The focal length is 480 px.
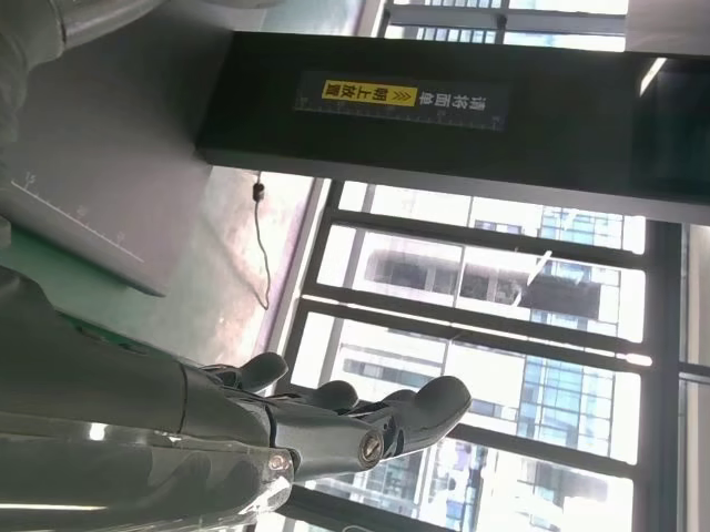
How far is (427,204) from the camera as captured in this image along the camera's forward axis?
326.8 centimetres

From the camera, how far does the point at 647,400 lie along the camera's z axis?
8.042ft

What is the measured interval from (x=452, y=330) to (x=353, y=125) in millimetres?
2639

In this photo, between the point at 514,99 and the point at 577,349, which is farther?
the point at 577,349

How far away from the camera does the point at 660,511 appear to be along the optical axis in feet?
7.211

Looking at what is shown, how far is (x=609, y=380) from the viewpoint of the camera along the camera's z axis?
2618 mm

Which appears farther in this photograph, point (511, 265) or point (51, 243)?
point (511, 265)

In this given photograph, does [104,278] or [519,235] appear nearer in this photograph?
[104,278]

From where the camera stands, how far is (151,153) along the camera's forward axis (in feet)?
1.334

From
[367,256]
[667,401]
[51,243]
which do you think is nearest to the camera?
[51,243]

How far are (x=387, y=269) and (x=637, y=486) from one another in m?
1.781

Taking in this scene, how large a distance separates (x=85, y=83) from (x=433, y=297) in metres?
2.882

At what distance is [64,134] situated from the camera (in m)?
0.316

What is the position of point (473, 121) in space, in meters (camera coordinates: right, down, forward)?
(0.105, -0.129, 0.430)

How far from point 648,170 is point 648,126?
1.58 inches

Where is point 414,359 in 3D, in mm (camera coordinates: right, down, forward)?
(361, 575, 2937)

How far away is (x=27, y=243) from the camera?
327mm

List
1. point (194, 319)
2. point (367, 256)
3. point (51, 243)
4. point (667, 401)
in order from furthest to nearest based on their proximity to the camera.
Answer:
1. point (367, 256)
2. point (667, 401)
3. point (194, 319)
4. point (51, 243)

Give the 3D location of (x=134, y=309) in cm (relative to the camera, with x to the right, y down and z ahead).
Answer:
(-22.0, 4.4, 46.8)

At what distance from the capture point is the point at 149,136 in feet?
1.316

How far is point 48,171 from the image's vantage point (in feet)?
1.014

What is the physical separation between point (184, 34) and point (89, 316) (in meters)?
0.265

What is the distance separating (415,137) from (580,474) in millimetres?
2521
